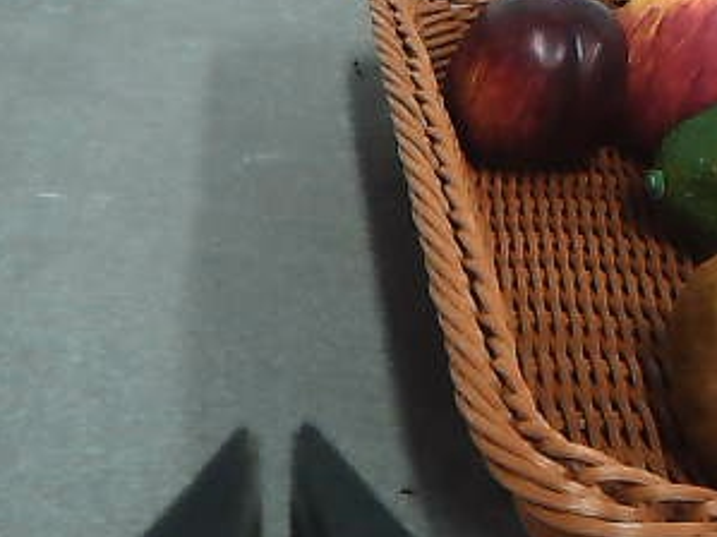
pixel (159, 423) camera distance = 0.288m
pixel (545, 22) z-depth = 0.380m
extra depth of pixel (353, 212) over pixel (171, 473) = 0.111m
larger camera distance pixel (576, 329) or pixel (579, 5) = pixel (579, 5)
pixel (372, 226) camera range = 0.380m
